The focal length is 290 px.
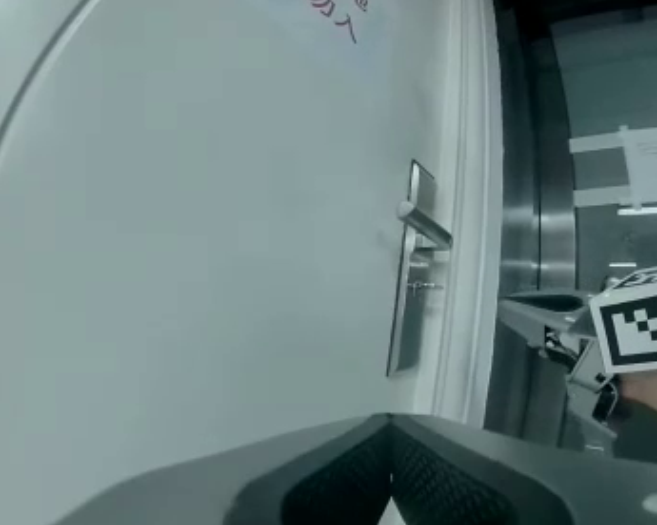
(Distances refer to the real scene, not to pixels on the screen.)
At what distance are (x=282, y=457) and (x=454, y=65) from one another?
707mm

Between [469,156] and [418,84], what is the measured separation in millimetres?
165

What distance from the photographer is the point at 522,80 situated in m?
0.684

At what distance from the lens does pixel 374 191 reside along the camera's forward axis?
1.194ft

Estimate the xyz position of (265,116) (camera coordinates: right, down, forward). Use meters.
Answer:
(-0.063, -0.139, 0.264)

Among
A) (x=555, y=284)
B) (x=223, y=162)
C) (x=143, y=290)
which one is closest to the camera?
(x=143, y=290)

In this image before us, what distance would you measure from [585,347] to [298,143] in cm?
33.7

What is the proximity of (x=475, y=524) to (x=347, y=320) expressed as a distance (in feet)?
0.918

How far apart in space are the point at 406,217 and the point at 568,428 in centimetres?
72.0

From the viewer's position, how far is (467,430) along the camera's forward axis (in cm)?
8.1

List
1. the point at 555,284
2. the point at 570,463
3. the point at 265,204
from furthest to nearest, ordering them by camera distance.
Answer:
the point at 555,284, the point at 265,204, the point at 570,463

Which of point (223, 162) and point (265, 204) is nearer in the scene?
point (223, 162)

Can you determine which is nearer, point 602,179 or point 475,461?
point 475,461

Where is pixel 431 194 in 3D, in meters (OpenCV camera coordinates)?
(0.168, -0.115, 0.449)

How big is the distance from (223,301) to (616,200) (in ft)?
2.986

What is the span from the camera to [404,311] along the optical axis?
15.41 inches

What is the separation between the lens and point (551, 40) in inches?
28.24

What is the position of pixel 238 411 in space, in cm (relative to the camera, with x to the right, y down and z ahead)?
(-8.5, 13.3, 24.2)

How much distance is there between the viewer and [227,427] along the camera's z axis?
0.233 m

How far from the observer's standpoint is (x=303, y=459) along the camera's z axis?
0.240 feet

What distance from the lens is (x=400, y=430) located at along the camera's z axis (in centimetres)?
8.9

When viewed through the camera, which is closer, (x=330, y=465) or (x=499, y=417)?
(x=330, y=465)

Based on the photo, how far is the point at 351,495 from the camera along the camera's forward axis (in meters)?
0.076
